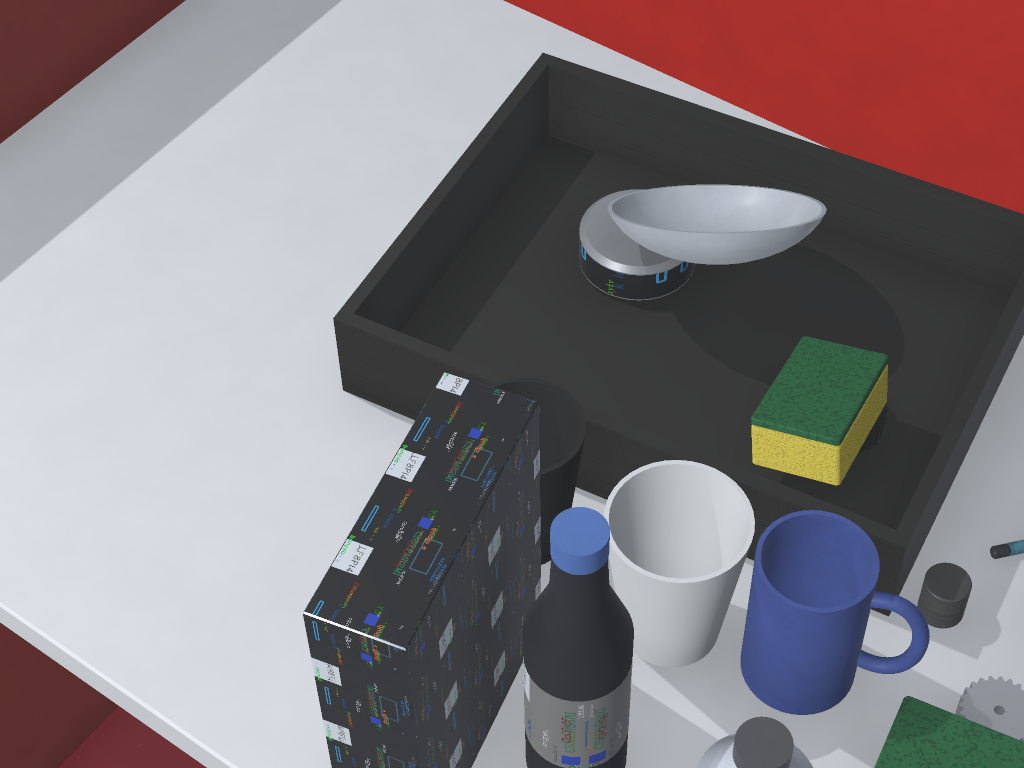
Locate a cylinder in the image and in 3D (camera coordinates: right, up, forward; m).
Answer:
[944,595], at (0.264, -0.129, 1.153)

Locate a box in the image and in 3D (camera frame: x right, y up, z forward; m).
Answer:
(433, 587), at (-0.039, -0.101, 0.937)

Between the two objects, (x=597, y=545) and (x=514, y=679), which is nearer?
(x=597, y=545)

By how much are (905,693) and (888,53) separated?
1.986ft

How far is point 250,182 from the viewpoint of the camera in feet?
4.723

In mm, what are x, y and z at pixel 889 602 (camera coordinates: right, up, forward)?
(214, -124, 1073)

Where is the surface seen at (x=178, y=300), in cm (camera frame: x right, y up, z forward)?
(-24.1, 6.0, 136.3)

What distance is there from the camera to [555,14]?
1.755 meters

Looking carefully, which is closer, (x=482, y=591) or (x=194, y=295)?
(x=482, y=591)

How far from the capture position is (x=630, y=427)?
1186 millimetres

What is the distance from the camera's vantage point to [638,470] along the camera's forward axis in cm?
111.7

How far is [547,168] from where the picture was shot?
4.723ft

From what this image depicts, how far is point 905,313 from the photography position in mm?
1339

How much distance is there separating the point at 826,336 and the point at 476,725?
1.329 feet

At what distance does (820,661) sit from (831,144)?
67.3 cm

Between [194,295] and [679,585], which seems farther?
[194,295]

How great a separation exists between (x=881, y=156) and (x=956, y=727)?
66.1cm

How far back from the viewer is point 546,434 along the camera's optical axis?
119.0 cm

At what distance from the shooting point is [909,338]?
4.343 feet
